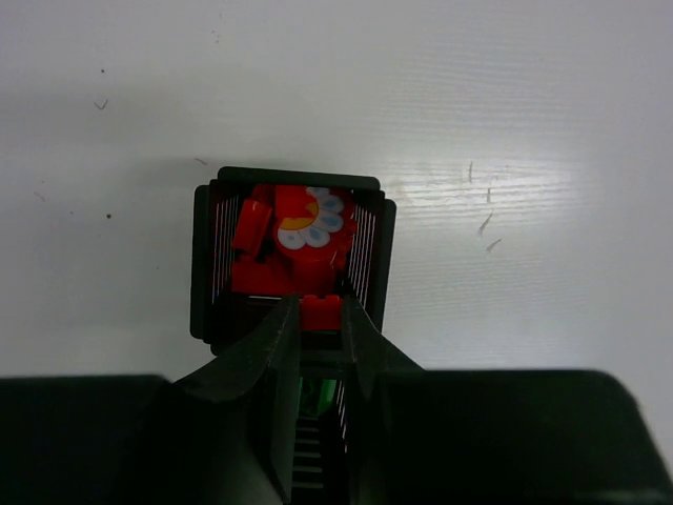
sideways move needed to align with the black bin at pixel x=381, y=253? right 25 millimeters
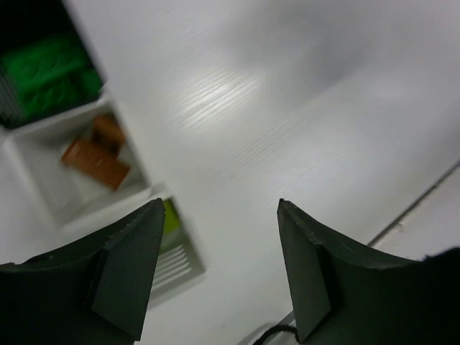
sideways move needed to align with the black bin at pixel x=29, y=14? left 146 millimeters
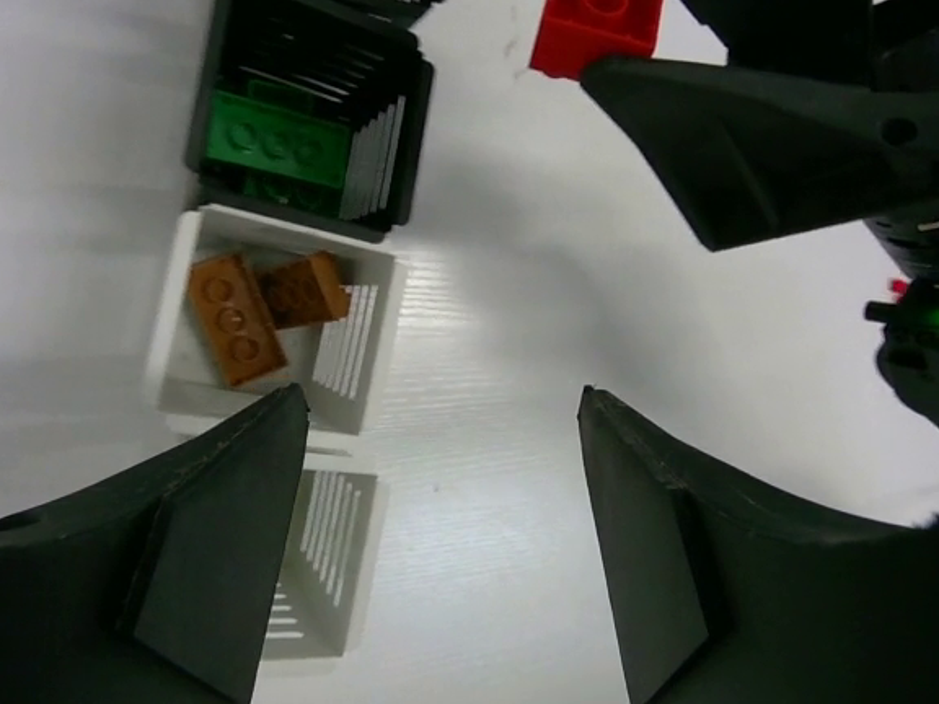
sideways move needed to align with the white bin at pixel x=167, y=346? left 97 millimeters
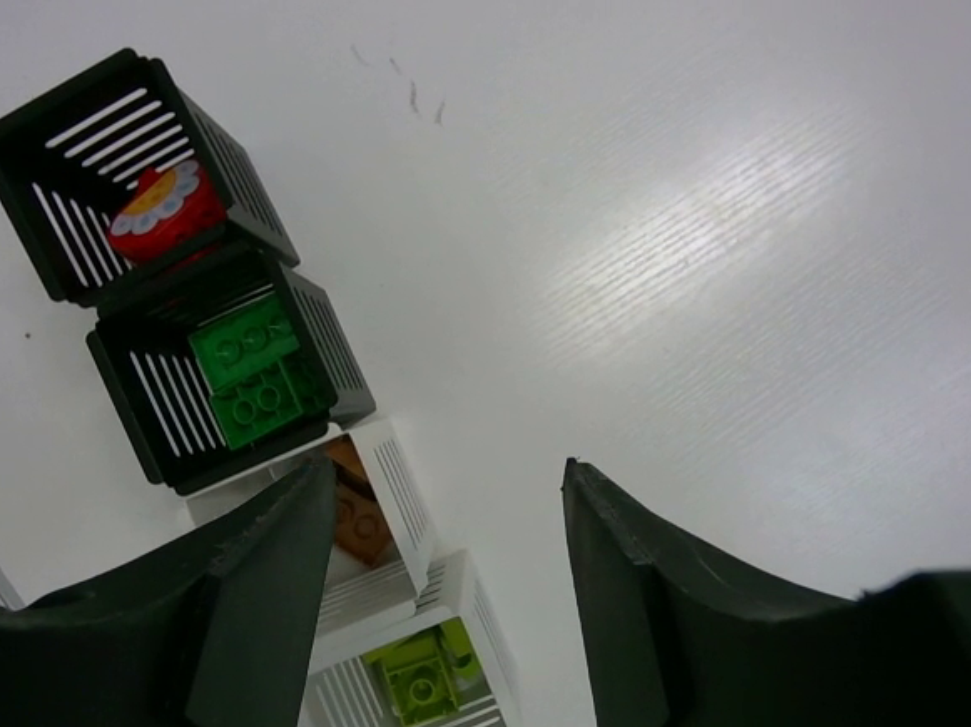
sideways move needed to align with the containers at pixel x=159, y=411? left 130 millimeters
